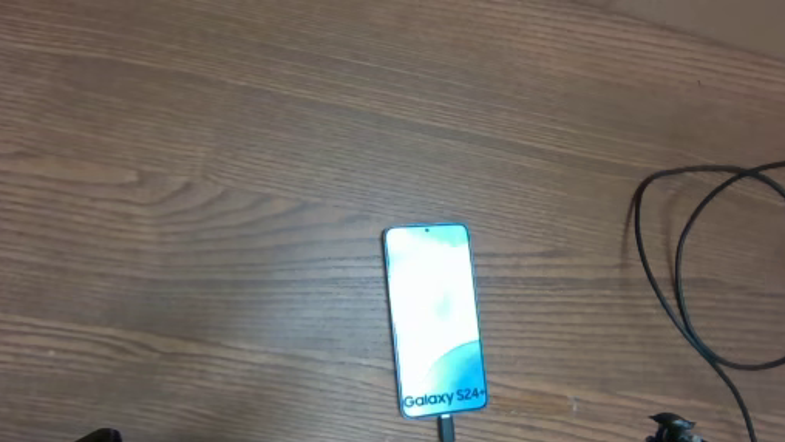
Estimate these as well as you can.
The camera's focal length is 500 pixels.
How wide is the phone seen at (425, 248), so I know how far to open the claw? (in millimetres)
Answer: 75 mm.
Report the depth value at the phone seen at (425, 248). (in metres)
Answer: 0.421 m.
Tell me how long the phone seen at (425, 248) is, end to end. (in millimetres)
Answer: 157 mm.
